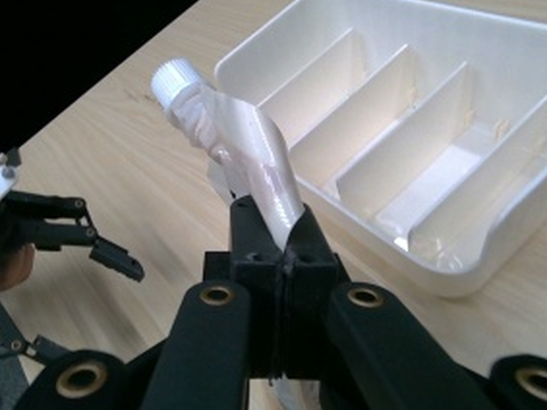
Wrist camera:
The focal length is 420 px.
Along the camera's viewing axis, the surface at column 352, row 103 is 30.7 cm out.
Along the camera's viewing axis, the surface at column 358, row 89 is 30.3 cm out.
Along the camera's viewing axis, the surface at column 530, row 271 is 26.4 cm out.
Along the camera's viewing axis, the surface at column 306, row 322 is 8.0 cm out.
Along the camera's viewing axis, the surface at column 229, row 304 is 6.8 cm out.
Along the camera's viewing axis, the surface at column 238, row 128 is 10.5 cm out.
